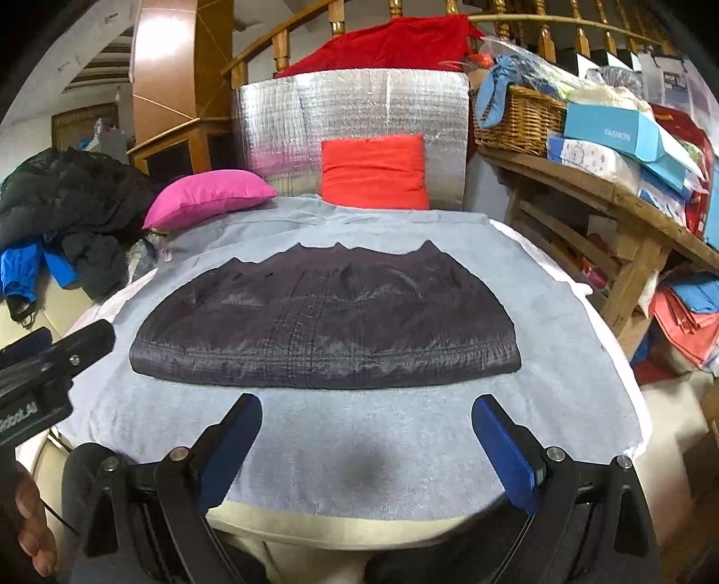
* **the spot at column 317, row 345 depth value:** 32.5 centimetres
* **the spot at column 161, row 162 ↔ the grey cloth at pixel column 360, row 449 distance:** 128.1 centimetres
